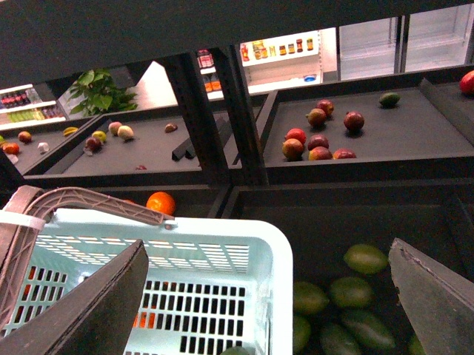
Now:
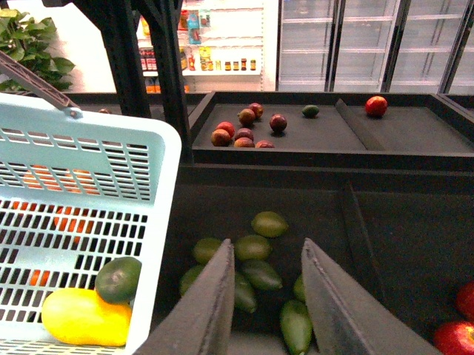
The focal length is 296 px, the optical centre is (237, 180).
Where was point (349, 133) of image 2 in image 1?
[443, 123]
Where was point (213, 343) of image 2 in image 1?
on the gripper
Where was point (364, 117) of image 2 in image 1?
[459, 98]
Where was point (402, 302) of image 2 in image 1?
out of view
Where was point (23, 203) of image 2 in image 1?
hidden
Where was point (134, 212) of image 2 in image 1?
[230, 285]
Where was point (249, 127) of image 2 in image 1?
[321, 129]
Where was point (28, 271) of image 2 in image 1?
[138, 353]
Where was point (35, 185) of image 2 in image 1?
hidden
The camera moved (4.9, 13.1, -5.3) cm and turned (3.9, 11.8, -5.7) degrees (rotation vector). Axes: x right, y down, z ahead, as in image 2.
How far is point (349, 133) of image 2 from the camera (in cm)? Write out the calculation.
In image 1: (443, 123)
Lens distortion: small
Corrected for the turn = (443, 123) rotated by (-3.9, -11.8, 5.7) degrees = (365, 164)
Parallax in y = 164 - 133 = 31 px
Pixels from centre = 164 - 180 = -16 px
Depth = (focal length * move down - pixels from centre * move ahead) / parallax = (296 * 13.1 - (-16) * (-5.3)) / 31 = (3877.6 - 84.8) / 31 = 3792.8 / 31 = 122.3 cm
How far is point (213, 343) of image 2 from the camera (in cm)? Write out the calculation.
In image 1: it moves with the camera, so can't triangulate
Depth by eye ≈ 6.8 cm
